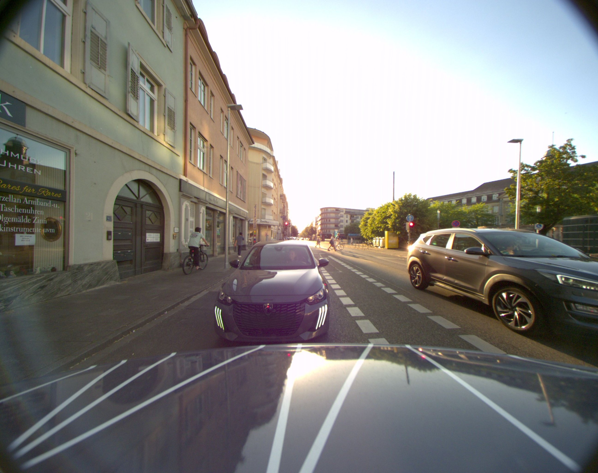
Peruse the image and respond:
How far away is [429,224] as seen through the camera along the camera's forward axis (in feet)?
85.2

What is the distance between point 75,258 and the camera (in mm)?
4885

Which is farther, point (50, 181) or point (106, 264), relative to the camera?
point (106, 264)

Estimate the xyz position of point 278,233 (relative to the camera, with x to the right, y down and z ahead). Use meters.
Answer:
(-5.80, -1.42, 57.21)

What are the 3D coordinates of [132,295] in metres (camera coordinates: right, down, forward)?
(-4.40, 1.46, 5.49)

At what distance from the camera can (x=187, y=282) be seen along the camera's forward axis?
23.2 ft

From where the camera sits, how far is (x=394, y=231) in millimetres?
28497

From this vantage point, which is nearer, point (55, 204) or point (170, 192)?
point (55, 204)

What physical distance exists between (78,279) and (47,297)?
67 centimetres

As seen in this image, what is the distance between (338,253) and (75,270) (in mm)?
16784

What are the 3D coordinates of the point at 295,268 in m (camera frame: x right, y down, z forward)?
(-0.11, 0.65, 4.54)

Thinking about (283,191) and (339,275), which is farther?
(283,191)

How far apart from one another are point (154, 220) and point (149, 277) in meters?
2.34

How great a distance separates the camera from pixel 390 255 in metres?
20.1

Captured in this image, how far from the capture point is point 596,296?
2458 mm

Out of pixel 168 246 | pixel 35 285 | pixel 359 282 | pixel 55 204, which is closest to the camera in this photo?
pixel 35 285

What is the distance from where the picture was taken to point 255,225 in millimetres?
31688

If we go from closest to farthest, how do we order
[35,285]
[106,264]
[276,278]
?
[276,278] < [35,285] < [106,264]

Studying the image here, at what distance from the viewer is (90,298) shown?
509 centimetres

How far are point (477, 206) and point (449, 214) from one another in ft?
70.1

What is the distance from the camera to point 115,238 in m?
6.25

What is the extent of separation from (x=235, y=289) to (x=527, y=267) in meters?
4.64

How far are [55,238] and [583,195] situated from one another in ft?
78.7
